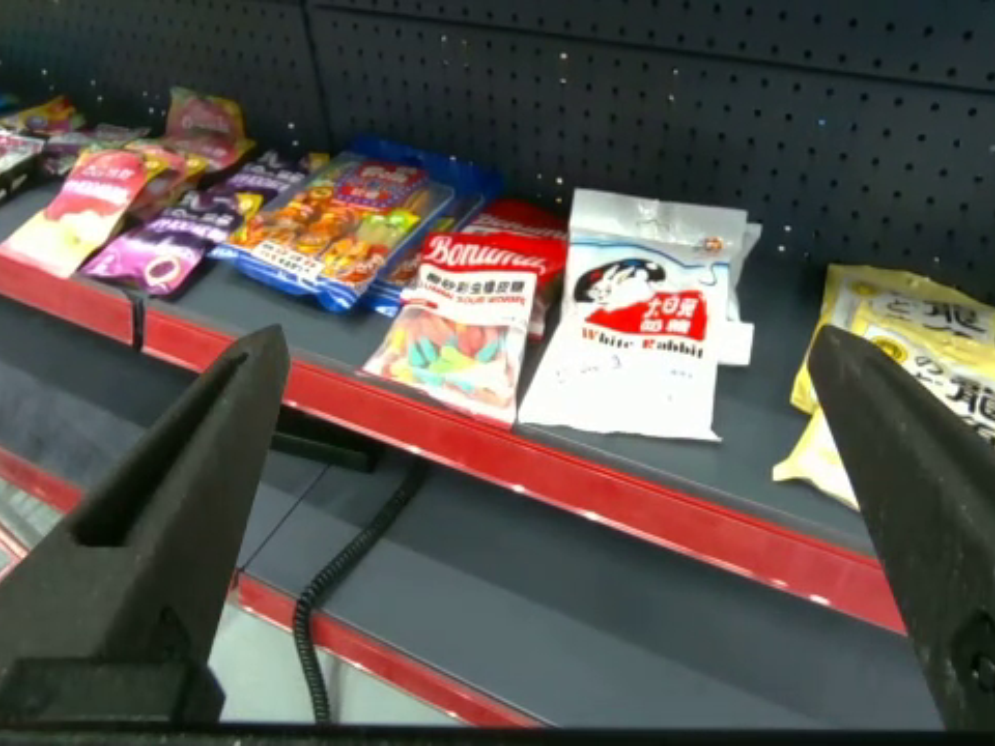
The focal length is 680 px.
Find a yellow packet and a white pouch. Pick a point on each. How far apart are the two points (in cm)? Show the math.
Yellow packet: pixel (989, 384), depth ~ 48.7 cm
White pouch: pixel (649, 330), depth ~ 50.5 cm
Difference across the image ~ 24.3 cm
Depth difference = 50.5 - 48.7 = 1.8 cm
Distance = sqrt(difference across the image**2 + depth difference**2) = sqrt(24.3**2 + 1.8**2) = 24.4 cm
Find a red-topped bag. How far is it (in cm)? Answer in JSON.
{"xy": [450, 349], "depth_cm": 52.6}
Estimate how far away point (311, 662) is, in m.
0.825
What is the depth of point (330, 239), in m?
0.610
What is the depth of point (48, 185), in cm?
77.4
